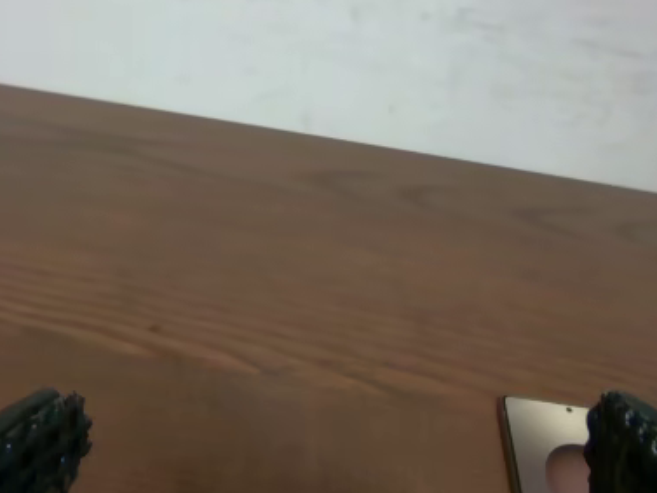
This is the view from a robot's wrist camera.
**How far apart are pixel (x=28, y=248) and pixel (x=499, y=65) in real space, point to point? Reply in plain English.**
Estimated: 448 millimetres.

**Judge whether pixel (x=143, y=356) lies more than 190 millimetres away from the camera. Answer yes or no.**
Yes

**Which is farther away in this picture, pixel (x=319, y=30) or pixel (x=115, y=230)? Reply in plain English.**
Pixel (x=319, y=30) lies farther out.

